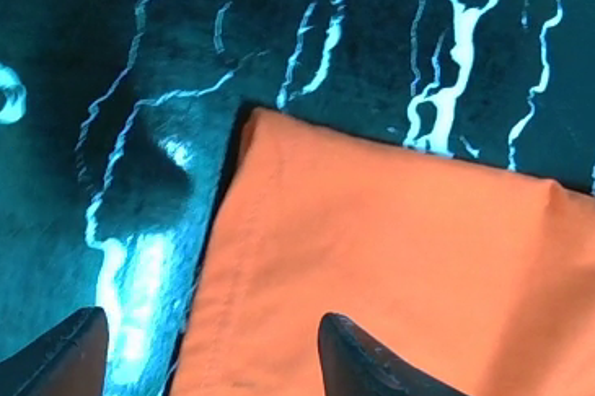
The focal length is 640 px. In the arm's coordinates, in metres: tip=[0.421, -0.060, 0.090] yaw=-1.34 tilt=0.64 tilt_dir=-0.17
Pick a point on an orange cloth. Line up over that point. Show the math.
Orange cloth: at (579, 312)
Where the gripper would land: (153, 239)
Offset right in the image ≈ 0.188 m
Offset up in the image ≈ -0.044 m
Image right, in the arm's axes = (cos(yaw), sin(yaw)) = (cos(-1.34), sin(-1.34)) = (0.229, -0.973)
Image up, in the arm's axes = (-sin(yaw), cos(yaw)) = (0.973, 0.229)
Move = offset right * image right + offset up * image up = 0.188 * (0.229, -0.973) + (-0.044) * (0.973, 0.229) = (0.000, -0.193) m
Goal = tip + move = (0.421, -0.060) + (0.000, -0.193) = (0.421, -0.253) m
Distance to move = sqrt(0.000^2 + (-0.193)^2) = 0.193 m
Lined up before the move (within 0.02 m)? 0.193 >= 0.02, so no
